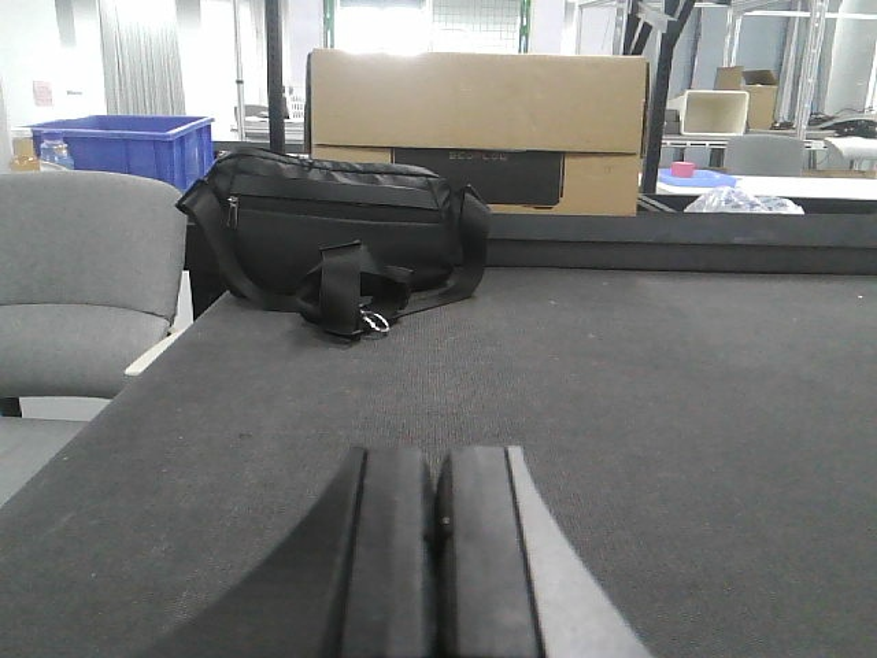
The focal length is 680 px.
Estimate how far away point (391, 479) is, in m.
0.094
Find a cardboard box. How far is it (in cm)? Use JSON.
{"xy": [478, 126], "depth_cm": 90.9}
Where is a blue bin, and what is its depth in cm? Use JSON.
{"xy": [128, 144], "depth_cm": 139.9}
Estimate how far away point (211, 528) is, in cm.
37.6
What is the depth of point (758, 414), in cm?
51.9
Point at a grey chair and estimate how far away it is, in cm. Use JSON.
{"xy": [82, 274], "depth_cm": 118.0}
